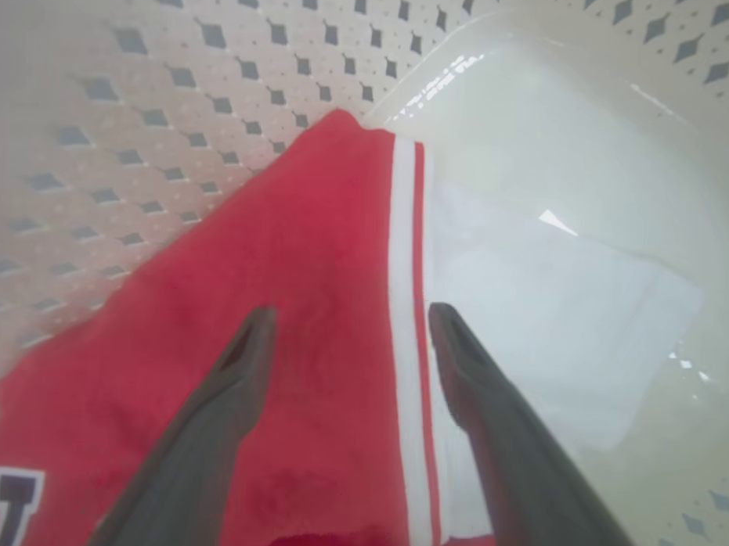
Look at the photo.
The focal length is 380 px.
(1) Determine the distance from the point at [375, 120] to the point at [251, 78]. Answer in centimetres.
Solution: 6.5 cm
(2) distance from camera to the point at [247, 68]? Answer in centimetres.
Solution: 13.5 cm
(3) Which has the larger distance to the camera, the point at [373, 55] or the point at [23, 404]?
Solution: The point at [373, 55]
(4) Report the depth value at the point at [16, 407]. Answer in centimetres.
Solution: 12.3 cm
